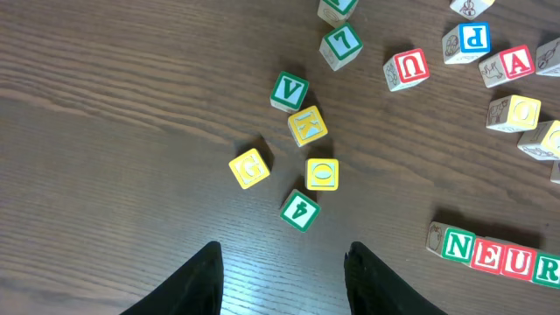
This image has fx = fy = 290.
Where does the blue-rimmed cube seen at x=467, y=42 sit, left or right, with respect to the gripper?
Going by the photo, right.

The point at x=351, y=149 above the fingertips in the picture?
Yes.

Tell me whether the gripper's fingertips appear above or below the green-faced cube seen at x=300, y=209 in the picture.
In the picture, the gripper's fingertips are below the green-faced cube seen at x=300, y=209.

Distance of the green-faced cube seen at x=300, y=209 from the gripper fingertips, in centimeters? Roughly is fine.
The fingertips are 18 cm from the green-faced cube seen at x=300, y=209.

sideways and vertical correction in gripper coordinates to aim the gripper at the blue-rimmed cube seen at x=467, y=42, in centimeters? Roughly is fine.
The in-plane displacement from the gripper axis to the blue-rimmed cube seen at x=467, y=42 amounts to 18 cm right and 5 cm up.

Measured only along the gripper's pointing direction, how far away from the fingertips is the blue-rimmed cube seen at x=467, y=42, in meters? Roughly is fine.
0.23 m forward.

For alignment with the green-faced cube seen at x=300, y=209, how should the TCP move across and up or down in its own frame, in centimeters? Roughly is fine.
Aligning the claw with the green-faced cube seen at x=300, y=209 in the end effector's frame takes 2 cm right and 9 cm down.

